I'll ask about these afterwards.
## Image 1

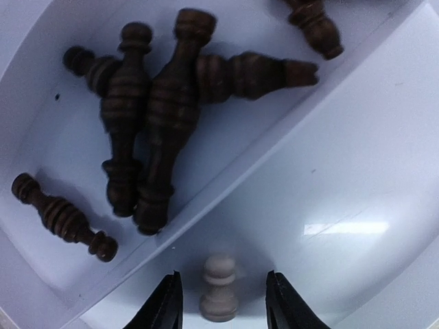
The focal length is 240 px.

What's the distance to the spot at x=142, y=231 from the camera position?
3.2 inches
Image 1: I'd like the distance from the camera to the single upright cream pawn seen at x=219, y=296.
3.7 inches
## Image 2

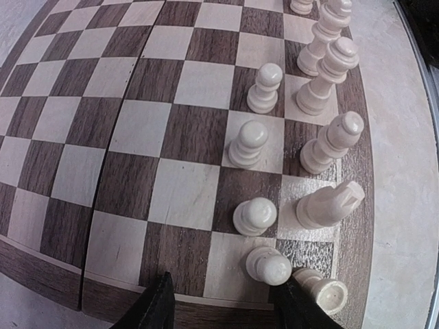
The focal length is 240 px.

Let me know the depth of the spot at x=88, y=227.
4.1 inches
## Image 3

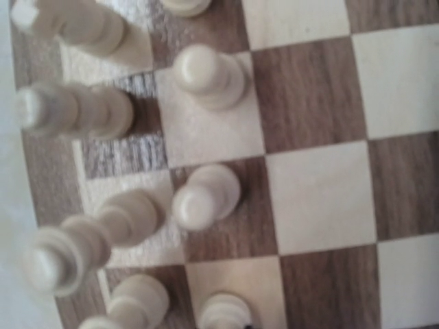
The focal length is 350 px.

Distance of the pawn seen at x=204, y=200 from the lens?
3.1 inches
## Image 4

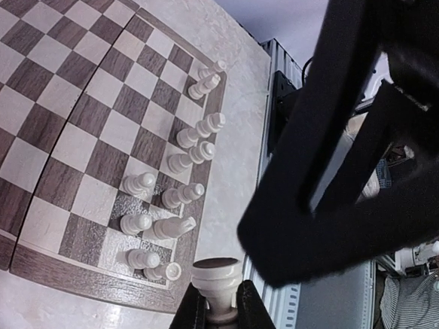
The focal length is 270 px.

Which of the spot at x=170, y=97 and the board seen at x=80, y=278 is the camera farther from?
the spot at x=170, y=97
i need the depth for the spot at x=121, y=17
9.3 inches
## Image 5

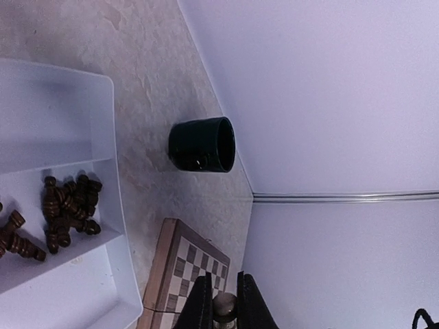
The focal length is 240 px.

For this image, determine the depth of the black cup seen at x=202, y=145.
13.8 inches
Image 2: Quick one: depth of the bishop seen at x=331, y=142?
3.5 inches
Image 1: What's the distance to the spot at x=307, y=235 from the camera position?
3.5 inches
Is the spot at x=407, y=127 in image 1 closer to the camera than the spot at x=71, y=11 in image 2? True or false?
true
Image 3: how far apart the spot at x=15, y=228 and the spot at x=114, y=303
3.3 inches
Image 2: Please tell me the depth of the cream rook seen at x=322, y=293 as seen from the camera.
2.8 inches
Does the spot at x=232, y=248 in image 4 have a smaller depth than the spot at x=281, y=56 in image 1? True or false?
false
